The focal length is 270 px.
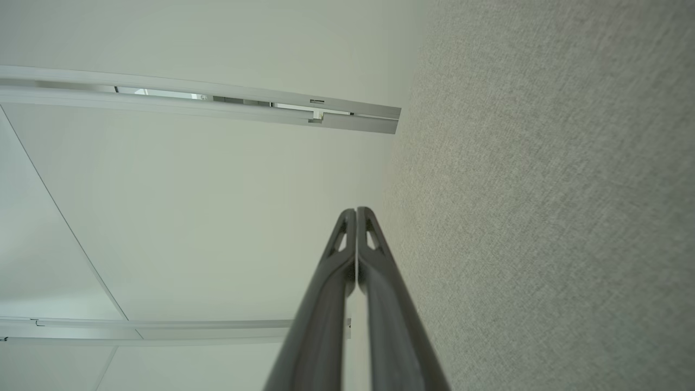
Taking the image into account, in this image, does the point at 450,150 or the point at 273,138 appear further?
the point at 273,138

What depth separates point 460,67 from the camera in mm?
236

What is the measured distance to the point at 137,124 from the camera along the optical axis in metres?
0.67

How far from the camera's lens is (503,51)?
0.18m

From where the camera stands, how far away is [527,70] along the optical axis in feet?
0.53

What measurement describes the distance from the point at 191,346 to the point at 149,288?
1.112ft

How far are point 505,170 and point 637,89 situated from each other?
7.7 cm

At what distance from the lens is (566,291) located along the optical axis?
0.437 ft

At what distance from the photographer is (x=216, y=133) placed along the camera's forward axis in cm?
71.0

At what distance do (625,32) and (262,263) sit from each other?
1053 mm

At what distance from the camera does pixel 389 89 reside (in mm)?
687

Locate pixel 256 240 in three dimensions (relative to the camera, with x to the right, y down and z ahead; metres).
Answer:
(-0.317, 0.167, 0.938)

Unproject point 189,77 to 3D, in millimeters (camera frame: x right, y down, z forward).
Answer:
(-376, -277, 632)

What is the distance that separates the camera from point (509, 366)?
16.5 cm

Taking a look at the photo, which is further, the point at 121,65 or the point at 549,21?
the point at 121,65

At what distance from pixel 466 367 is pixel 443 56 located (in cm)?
28.3

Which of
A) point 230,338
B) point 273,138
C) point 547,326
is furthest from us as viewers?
point 230,338

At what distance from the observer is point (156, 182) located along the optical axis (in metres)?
0.77

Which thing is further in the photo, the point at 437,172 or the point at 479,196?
the point at 437,172

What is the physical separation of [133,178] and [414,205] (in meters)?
0.83

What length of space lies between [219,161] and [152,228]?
364mm

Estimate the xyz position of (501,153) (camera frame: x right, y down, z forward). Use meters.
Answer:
(0.105, -0.027, 0.180)

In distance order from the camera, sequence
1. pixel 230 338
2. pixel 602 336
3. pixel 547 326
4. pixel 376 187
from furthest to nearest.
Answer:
pixel 230 338, pixel 376 187, pixel 547 326, pixel 602 336
